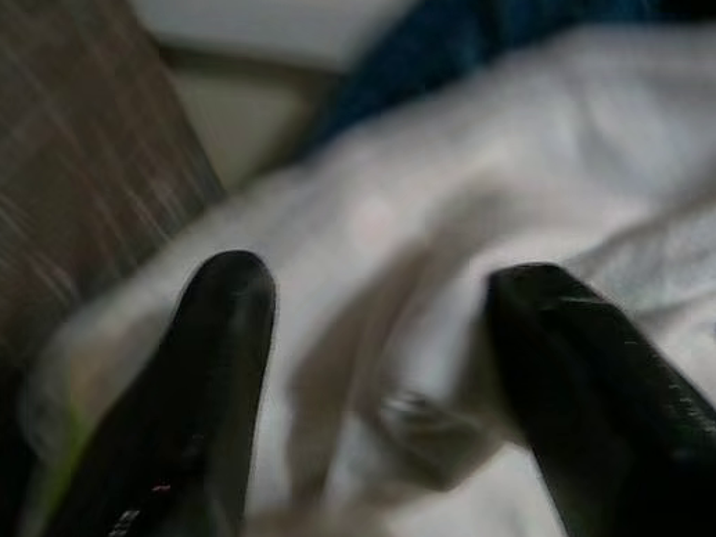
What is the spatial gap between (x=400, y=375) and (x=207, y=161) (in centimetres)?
28.1

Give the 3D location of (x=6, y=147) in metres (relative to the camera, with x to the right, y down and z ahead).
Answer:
(-0.140, -0.048, 0.217)

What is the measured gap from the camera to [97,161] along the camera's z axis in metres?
0.26

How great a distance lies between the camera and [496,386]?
9.2 centimetres

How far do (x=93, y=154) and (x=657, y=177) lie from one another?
0.756ft

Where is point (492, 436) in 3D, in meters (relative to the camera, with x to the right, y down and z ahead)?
(0.022, 0.027, 0.093)

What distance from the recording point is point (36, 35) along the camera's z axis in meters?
0.23

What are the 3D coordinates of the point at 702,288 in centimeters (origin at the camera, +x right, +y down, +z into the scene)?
(6.2, 0.4, 10.3)

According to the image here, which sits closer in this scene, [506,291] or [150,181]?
[506,291]

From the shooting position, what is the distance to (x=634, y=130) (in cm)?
13.5

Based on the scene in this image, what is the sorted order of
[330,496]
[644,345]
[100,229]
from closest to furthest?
1. [644,345]
2. [330,496]
3. [100,229]

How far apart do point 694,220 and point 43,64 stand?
0.24 metres

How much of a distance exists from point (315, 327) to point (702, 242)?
0.08 m

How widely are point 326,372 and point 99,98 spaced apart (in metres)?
0.21

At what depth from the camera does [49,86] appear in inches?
9.14

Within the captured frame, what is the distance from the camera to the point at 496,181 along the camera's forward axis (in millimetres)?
138

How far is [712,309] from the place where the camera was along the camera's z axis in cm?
10.2

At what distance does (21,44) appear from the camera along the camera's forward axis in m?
0.22

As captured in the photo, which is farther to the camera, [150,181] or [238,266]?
[150,181]

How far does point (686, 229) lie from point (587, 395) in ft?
0.20

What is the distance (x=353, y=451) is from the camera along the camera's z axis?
0.340 ft

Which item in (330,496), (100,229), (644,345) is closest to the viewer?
(644,345)
